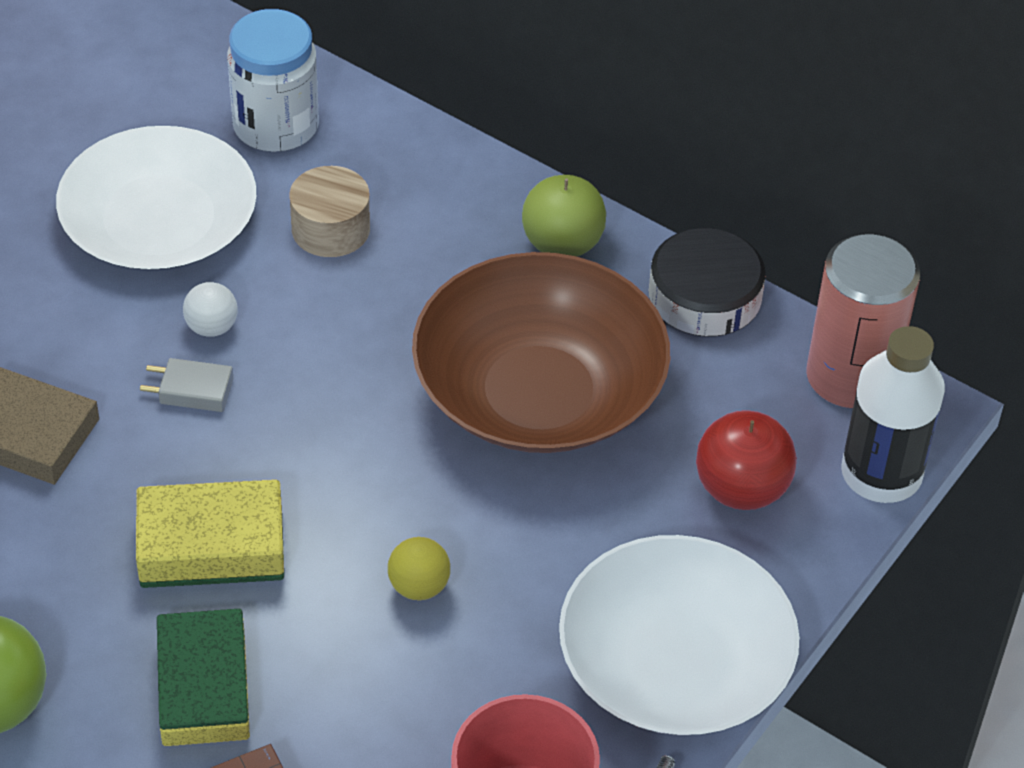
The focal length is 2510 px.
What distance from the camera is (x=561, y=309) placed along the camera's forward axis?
1853 millimetres

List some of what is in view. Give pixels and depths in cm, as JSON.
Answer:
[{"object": "plate", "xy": [156, 197], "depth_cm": 193.3}, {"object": "cylinder", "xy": [330, 211], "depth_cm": 188.2}]

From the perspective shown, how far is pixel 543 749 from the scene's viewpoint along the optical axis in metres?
1.598

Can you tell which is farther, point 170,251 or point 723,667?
point 170,251

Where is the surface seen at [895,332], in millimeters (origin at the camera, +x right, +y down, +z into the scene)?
(257, -35, 1685)

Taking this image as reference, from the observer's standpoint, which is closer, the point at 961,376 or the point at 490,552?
the point at 490,552

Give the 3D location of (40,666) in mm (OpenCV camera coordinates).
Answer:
(-301, 181, 1605)

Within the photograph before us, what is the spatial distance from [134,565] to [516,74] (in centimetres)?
67.0

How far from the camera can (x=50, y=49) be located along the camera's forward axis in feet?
6.700

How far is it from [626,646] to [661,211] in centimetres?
60.9

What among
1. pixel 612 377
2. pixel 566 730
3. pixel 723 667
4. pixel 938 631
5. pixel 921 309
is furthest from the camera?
pixel 938 631

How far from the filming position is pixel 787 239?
6.932 ft

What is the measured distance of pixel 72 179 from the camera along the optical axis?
191.8 centimetres

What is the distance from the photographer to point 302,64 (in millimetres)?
1916

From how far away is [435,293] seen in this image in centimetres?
181.7

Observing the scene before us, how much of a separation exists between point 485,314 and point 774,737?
0.872 m

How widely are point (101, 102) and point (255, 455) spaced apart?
15.15 inches

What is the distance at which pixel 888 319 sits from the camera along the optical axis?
5.720 feet
